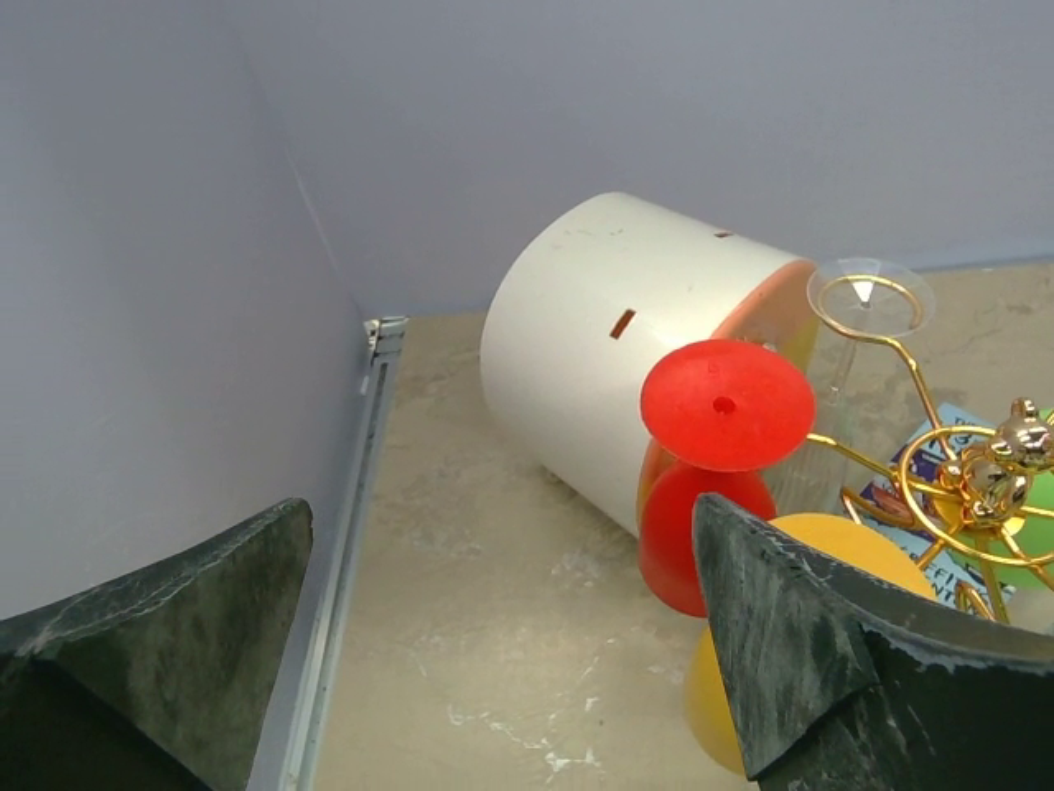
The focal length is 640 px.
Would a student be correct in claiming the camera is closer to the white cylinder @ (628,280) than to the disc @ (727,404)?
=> no
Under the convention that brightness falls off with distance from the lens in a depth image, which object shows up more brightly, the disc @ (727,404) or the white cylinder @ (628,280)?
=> the disc
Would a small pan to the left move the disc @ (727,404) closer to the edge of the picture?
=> yes
